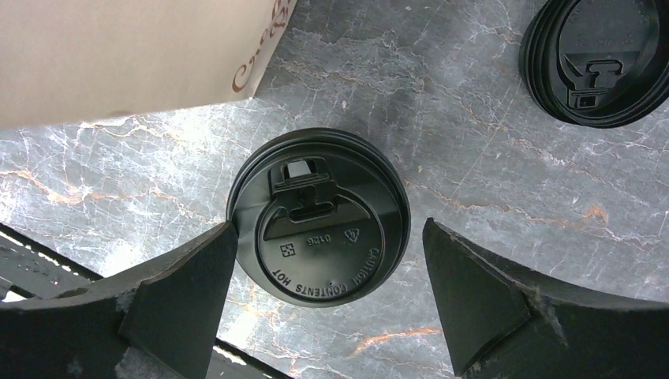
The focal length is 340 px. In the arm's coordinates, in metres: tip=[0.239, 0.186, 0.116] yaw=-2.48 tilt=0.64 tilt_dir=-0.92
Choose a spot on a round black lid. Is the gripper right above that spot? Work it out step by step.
Round black lid: at (319, 216)
Where the gripper would land: (329, 229)
Error right in the picture ~ -0.004 m
Error up in the picture ~ 0.006 m
Picture right, in the arm's axes = (cos(yaw), sin(yaw)) = (cos(-2.48), sin(-2.48)) = (-0.789, -0.614)
Picture up, in the arm's axes = (-sin(yaw), cos(yaw)) = (0.614, -0.789)
Move = error right * picture right + error up * picture up = -0.004 * (-0.789, -0.614) + 0.006 * (0.614, -0.789) = (0.007, -0.002) m
Goal = tip + move = (0.239, 0.186) + (0.007, -0.002) = (0.246, 0.184) m
Length of the move = sqrt(0.007**2 + (-0.002)**2) = 0.007 m
Lined up (within 0.02 m)? 0.007 < 0.02, so yes
